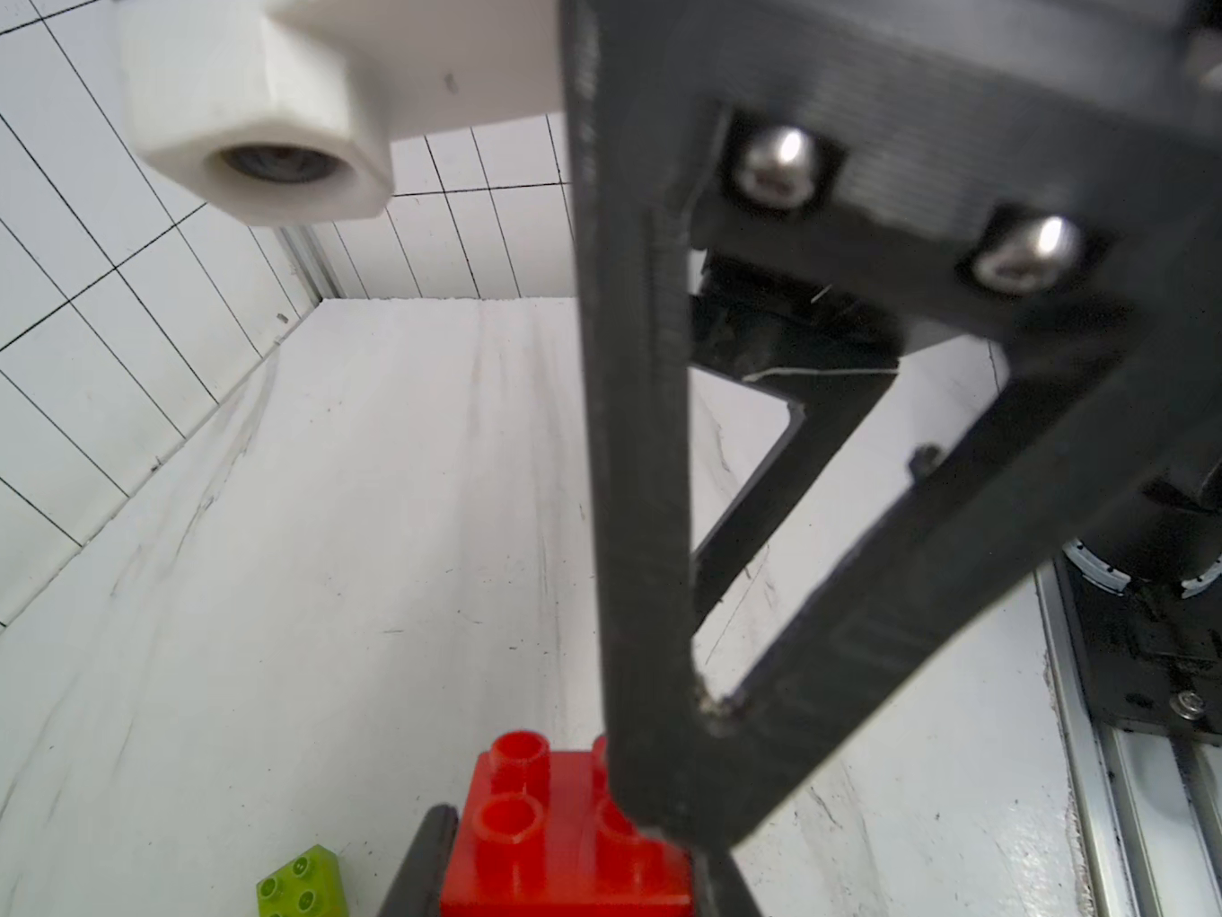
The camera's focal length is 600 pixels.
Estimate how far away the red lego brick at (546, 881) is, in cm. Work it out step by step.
Real size ≈ 2.9 cm
Edge pixels: (443, 881), (690, 881)
Size in the image = 690 − 443 = 247 px
Distance = focal length × real size ÷ size in the image = 600 × 2.9 ÷ 247 = 7.0 cm
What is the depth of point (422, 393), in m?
0.53
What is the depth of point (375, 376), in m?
0.56
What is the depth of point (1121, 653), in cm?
29.2
